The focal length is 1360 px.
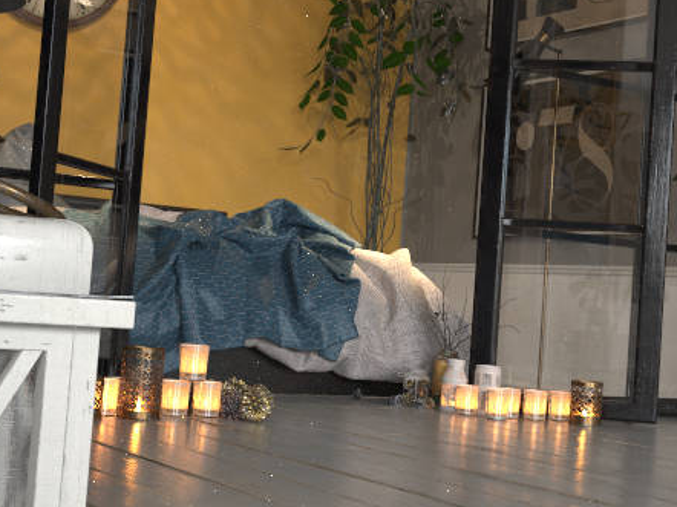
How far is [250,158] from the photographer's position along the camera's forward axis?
717cm

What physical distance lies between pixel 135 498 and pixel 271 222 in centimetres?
320

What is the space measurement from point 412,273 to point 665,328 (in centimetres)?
98

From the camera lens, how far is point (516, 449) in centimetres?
342

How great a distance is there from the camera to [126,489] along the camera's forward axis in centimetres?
229

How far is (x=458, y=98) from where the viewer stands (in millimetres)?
7298

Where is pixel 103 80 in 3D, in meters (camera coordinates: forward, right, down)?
(3.75, -0.64, -0.48)

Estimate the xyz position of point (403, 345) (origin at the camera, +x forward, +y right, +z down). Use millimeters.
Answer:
(4885, 236, 331)

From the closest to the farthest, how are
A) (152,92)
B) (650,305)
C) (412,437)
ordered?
1. (412,437)
2. (650,305)
3. (152,92)

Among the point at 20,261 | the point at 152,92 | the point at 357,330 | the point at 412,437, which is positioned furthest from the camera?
the point at 152,92

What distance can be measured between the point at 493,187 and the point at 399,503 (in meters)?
2.45

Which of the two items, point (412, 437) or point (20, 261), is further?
point (412, 437)

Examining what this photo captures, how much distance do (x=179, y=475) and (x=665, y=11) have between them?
108 inches

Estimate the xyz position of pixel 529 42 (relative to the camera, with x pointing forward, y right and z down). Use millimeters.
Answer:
(4669, 663, -735)

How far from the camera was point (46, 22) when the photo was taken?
342 centimetres

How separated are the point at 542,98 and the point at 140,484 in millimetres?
2673

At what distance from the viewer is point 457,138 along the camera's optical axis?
7.28 metres

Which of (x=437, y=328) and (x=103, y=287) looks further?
(x=437, y=328)

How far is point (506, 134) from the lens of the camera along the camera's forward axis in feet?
15.3

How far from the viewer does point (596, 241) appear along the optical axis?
457 centimetres

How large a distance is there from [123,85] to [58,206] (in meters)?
0.51

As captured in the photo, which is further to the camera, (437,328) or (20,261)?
(437,328)

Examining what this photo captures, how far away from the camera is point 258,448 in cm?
305
